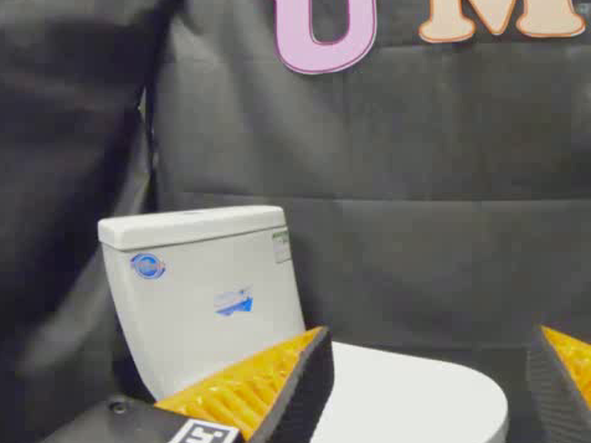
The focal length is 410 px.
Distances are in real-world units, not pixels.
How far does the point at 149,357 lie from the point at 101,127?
61.7 centimetres

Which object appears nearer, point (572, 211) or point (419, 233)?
point (572, 211)

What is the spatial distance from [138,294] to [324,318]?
0.51 meters

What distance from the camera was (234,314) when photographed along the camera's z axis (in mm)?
709

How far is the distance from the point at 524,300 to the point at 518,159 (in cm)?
34.7

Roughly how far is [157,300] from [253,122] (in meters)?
0.55

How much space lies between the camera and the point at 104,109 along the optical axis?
89.9cm

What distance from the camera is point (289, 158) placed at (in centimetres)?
94.8

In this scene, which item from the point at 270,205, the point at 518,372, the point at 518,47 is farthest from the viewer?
the point at 270,205

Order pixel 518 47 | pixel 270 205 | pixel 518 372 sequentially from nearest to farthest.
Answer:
pixel 518 47, pixel 518 372, pixel 270 205

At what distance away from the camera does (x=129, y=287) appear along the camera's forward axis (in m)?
0.59

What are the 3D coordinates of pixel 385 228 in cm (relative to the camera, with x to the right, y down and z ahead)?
(19.4, 1.9, 87.2)

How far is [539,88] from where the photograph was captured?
648 mm

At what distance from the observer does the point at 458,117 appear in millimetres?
744

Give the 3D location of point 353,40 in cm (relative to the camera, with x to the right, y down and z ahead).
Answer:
(10.3, -45.2, 80.9)

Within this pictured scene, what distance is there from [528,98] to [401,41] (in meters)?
0.30

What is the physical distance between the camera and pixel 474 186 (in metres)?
0.76

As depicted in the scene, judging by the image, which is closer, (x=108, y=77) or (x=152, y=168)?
(x=108, y=77)

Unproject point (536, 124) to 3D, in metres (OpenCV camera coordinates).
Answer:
(0.463, -0.217, 0.669)

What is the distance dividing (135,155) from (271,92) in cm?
41.3

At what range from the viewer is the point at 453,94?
0.74 meters

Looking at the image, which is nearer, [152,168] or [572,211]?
[572,211]

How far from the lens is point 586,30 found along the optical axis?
56.8cm
